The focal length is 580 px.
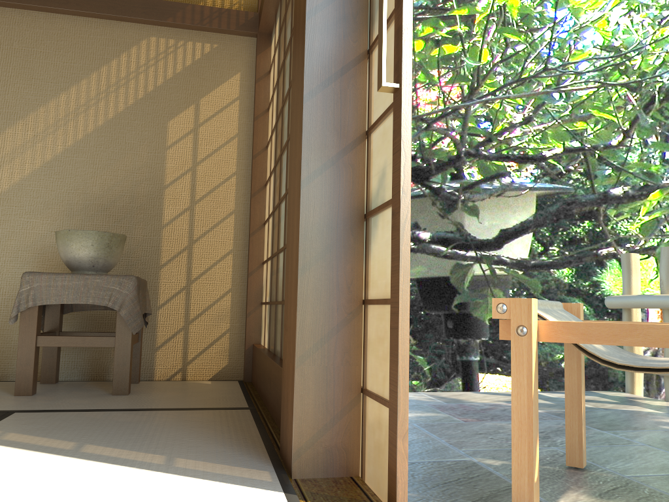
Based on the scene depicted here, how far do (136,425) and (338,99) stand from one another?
1.40 metres

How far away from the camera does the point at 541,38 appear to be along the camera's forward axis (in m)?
7.58

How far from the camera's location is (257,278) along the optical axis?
3.62m

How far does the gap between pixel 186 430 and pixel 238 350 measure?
154cm

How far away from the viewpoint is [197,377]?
11.7 ft

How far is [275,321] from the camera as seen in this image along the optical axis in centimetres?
285

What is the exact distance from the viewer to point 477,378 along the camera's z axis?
24.9 feet

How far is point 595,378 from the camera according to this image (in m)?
6.81

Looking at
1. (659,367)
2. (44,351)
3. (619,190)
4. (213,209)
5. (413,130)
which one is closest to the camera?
(659,367)

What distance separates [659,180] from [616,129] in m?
0.81

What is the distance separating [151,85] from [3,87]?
2.79 feet

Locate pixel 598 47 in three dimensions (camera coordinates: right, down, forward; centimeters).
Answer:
(325, -251, 714)

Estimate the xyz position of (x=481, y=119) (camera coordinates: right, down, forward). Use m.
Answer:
(2.01, -1.80, 7.92)

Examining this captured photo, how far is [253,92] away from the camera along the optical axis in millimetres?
3800

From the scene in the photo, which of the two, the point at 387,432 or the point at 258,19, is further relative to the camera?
the point at 258,19

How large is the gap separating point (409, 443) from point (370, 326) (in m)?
1.05

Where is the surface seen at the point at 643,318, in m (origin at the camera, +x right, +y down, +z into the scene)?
(3.48, 0.76, 6.54)

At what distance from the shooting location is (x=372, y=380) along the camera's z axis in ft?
5.16

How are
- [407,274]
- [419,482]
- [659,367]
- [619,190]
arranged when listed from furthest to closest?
[619,190] > [419,482] > [659,367] > [407,274]

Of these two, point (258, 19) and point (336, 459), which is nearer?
point (336, 459)

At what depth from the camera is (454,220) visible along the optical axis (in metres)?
7.98

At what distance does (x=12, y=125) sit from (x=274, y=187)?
1.68 m
